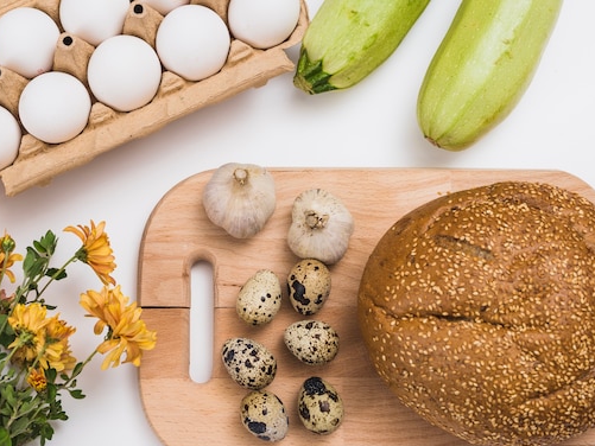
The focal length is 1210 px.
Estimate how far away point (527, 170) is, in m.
0.75
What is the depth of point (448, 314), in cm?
65.6
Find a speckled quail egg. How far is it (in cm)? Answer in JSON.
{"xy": [320, 406], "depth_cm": 69.4}
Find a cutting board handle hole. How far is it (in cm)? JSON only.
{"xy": [201, 322], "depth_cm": 74.6}
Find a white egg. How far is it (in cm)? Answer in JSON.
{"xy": [124, 72], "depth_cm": 70.2}
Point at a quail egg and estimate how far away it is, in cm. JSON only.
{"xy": [311, 342], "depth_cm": 69.8}
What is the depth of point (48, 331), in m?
0.64
